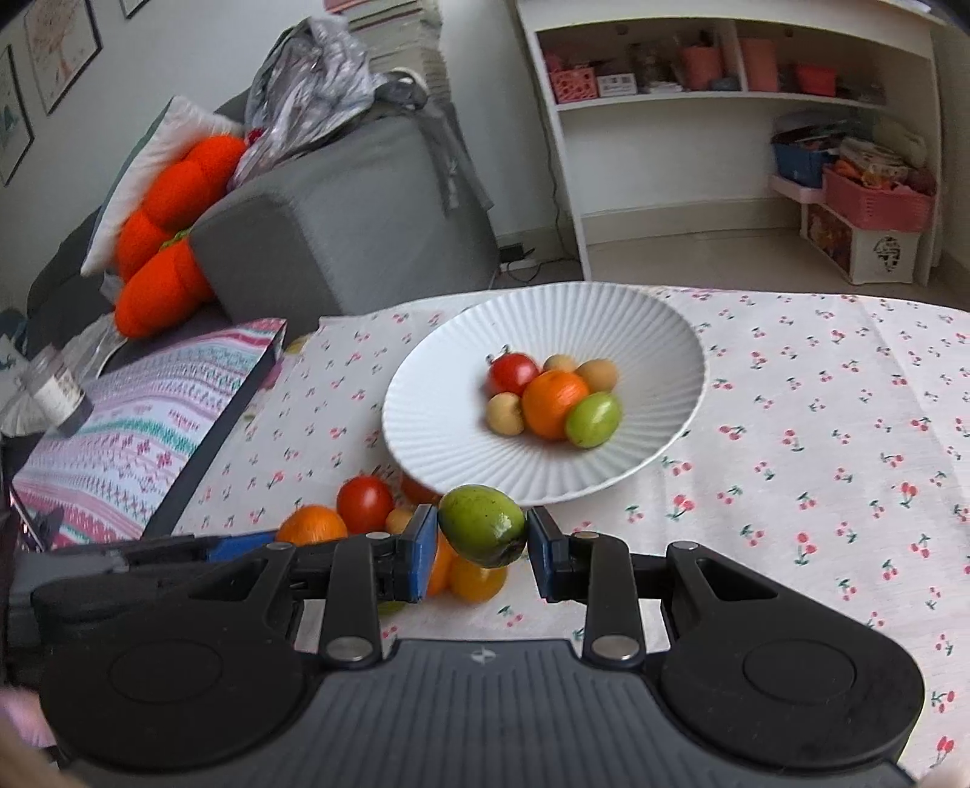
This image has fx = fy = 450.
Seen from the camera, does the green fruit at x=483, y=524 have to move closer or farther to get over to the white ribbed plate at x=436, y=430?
farther

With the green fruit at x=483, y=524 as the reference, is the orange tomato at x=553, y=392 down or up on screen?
up

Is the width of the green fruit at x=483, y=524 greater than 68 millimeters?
nope

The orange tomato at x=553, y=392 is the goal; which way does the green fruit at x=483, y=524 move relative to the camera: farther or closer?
farther

